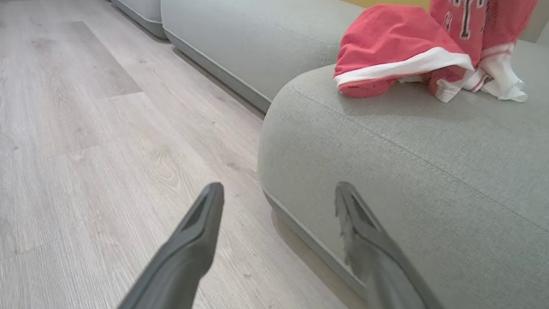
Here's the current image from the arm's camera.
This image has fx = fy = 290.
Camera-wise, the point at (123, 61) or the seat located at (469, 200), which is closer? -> seat located at (469, 200)
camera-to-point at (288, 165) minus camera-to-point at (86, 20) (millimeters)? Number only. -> -1438
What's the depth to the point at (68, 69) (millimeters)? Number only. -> 1287
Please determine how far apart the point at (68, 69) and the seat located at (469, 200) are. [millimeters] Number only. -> 1564
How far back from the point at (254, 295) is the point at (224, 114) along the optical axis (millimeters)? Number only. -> 547
